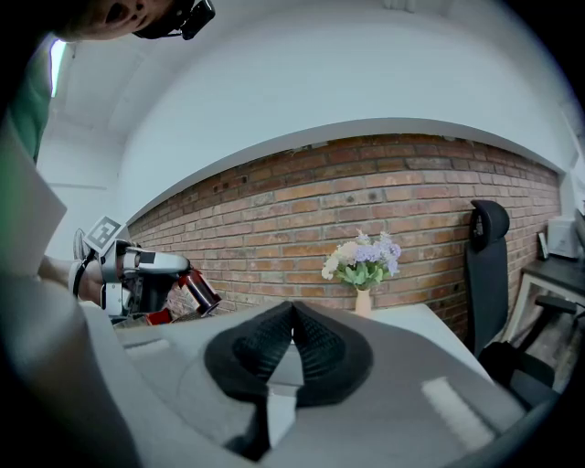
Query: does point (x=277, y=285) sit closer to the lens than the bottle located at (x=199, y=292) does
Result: no
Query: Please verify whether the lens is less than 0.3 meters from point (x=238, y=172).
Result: no
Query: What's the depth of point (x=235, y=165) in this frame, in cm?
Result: Roughly 57.1 centimeters from the viewpoint.
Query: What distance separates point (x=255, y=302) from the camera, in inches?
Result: The depth is 24.9 inches.
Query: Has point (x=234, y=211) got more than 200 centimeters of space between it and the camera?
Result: no
